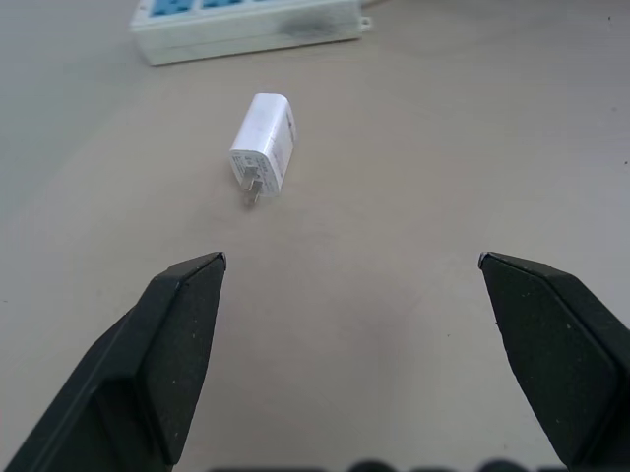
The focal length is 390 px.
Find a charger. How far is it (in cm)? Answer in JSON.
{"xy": [264, 147], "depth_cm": 18.4}
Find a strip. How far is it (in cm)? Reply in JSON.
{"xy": [245, 26], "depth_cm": 26.6}
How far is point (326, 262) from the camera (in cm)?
17.7
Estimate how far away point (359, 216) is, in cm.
19.3
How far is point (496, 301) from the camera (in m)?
0.10
